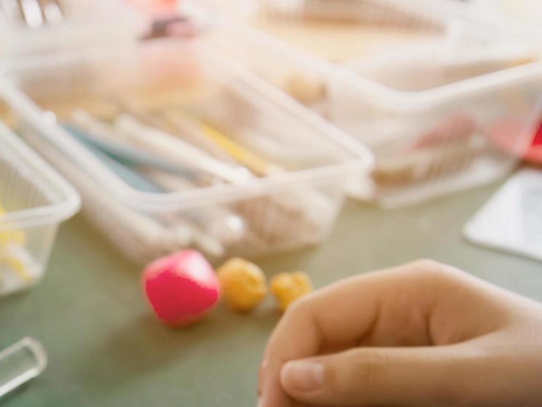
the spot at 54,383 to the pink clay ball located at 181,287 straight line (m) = 0.071
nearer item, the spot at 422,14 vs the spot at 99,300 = spot at 99,300
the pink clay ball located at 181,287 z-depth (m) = 0.626
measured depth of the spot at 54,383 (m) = 0.602
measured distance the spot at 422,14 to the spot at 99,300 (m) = 0.308
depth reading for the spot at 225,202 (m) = 0.678
